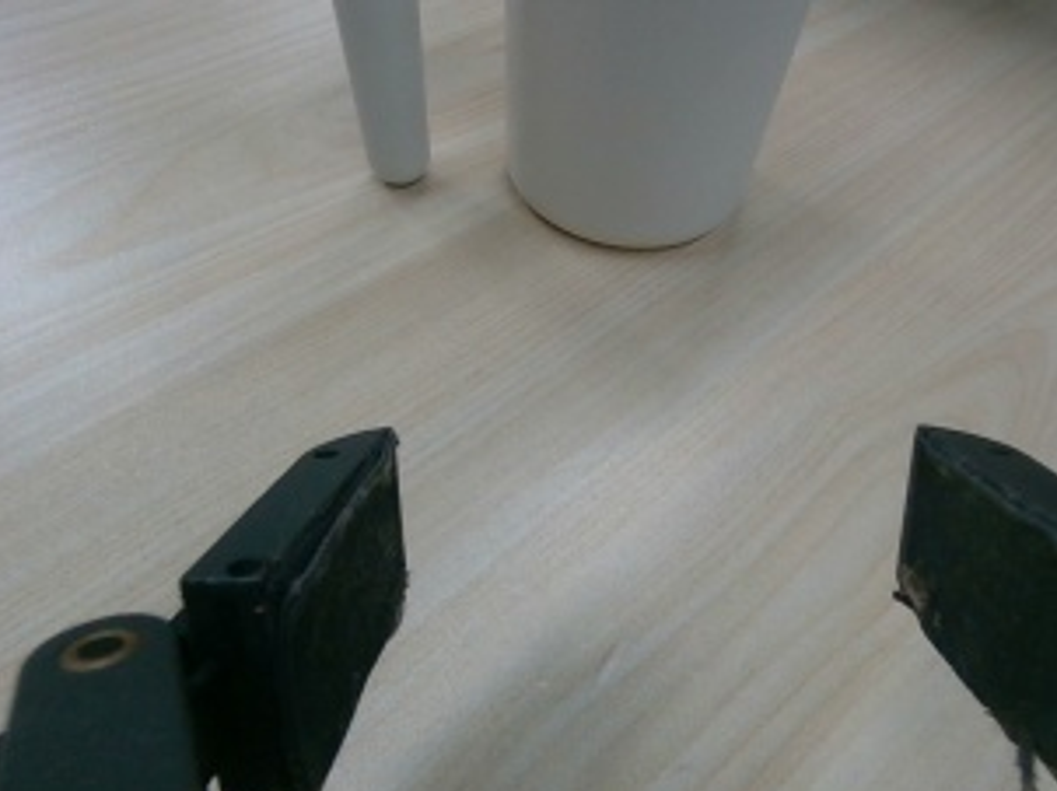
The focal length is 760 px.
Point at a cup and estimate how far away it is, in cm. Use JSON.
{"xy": [649, 106], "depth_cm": 17.4}
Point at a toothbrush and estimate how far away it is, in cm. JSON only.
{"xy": [383, 85], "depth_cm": 18.7}
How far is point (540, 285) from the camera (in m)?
0.199
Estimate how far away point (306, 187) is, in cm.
21.3
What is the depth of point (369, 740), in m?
0.129
